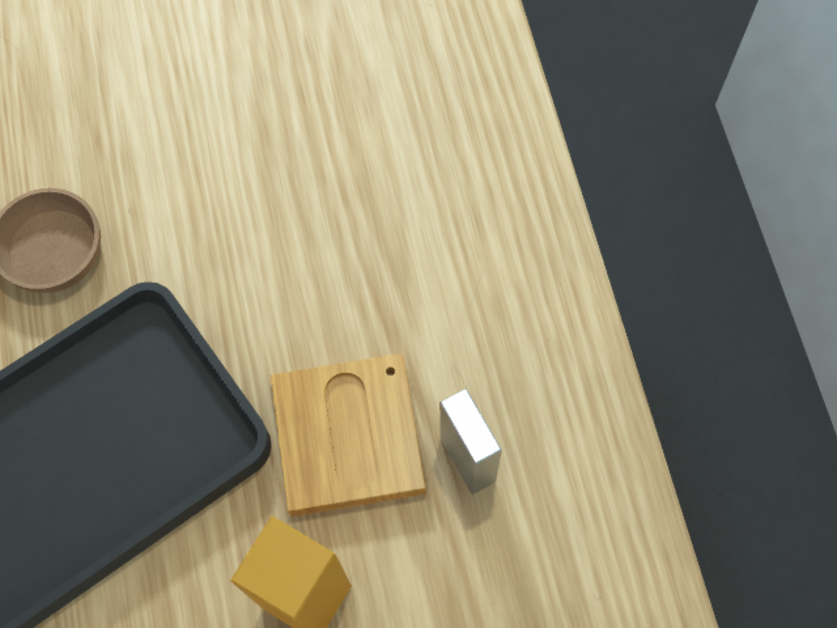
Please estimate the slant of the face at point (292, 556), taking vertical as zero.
90 deg
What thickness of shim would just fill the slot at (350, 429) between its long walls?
2.1 cm
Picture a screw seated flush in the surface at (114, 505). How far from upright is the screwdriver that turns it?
0 deg
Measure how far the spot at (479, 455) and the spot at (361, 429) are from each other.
8.7 cm
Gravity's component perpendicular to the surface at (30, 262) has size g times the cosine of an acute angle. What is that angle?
0 deg
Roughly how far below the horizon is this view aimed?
69 deg
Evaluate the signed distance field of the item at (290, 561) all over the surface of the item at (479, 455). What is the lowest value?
7.5 cm
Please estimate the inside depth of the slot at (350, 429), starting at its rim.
0.4 cm
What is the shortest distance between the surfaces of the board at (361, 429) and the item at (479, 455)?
1.2 cm
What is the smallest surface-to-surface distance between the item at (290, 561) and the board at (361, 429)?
1.9 cm
